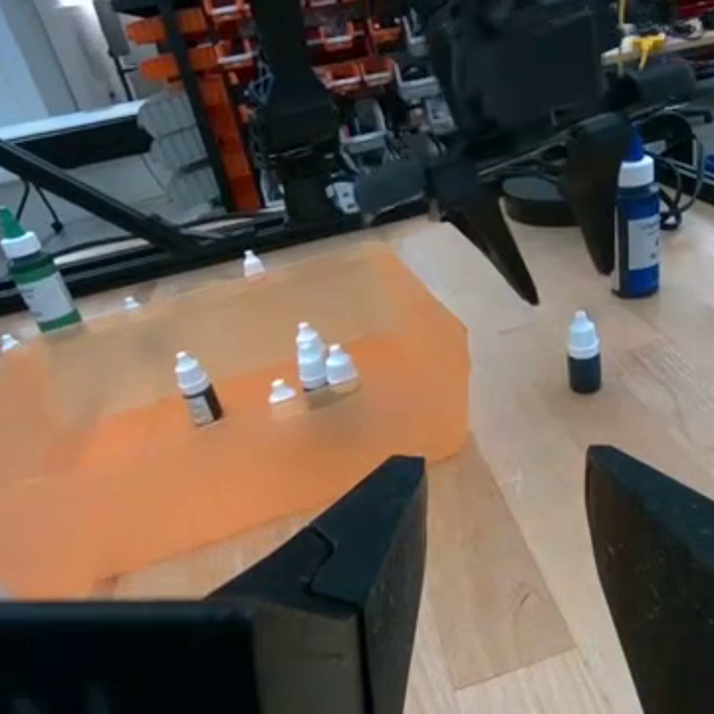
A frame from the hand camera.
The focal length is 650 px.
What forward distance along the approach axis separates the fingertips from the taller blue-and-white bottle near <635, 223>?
34.1 cm
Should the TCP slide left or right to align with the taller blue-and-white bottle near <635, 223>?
right
